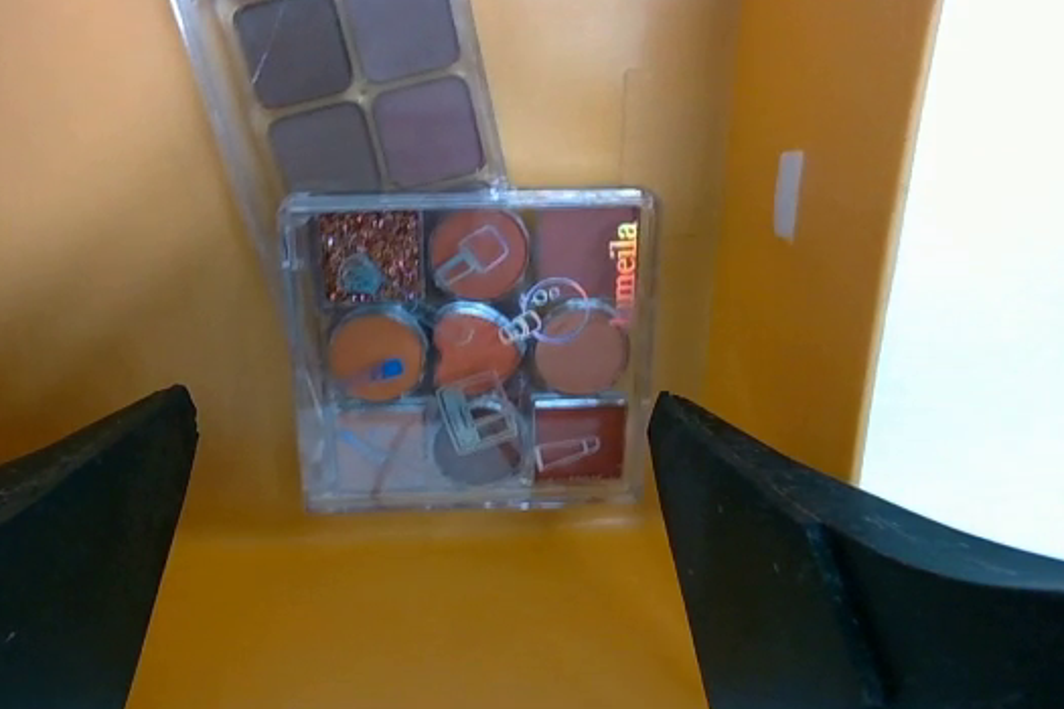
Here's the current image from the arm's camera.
### Give me the depth of the eyeshadow palette located at <475, 329>.
roughly 0.167 m

### What would you say the width of the eyeshadow palette located at <475, 329> is?
roughly 0.077 m

